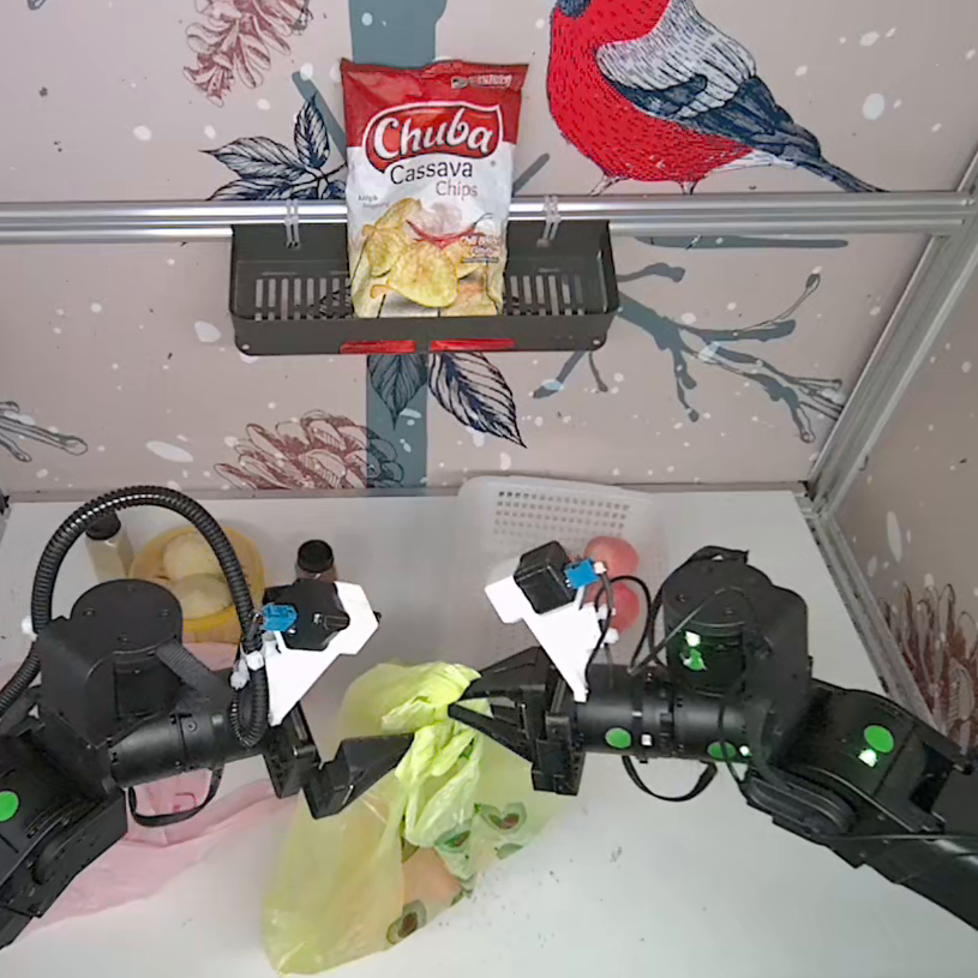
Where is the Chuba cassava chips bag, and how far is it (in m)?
(429, 226), 0.871 m
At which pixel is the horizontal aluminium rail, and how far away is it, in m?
(747, 209), 0.964 m
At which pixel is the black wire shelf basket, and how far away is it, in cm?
(292, 288), 95.8 cm
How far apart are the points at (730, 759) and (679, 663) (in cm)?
7.1
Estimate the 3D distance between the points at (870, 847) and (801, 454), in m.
0.921
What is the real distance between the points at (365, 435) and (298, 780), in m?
0.759
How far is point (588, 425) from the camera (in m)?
1.221
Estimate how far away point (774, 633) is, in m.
0.443
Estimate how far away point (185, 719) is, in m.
0.501
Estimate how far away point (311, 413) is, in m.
1.196
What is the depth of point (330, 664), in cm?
49.0
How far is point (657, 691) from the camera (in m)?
0.523
